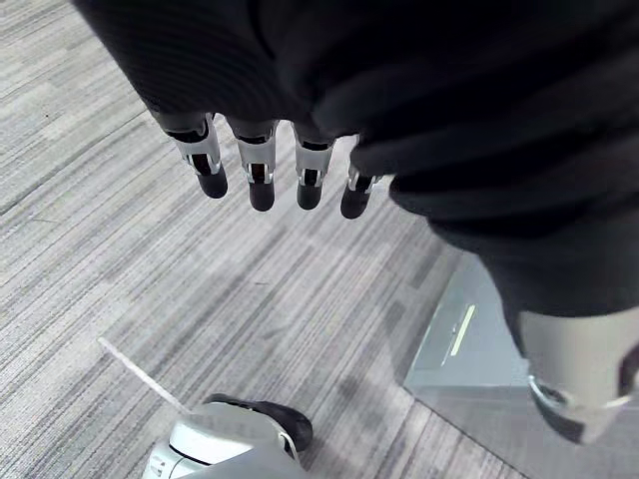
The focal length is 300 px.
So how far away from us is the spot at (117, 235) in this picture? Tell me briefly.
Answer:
Depth: 0.580m.
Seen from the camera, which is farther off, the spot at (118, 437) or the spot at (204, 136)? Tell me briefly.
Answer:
It would be the spot at (118, 437).
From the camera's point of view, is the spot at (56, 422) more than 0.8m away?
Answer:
No.
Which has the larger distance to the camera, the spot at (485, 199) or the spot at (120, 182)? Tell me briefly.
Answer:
The spot at (120, 182) is the farther one.
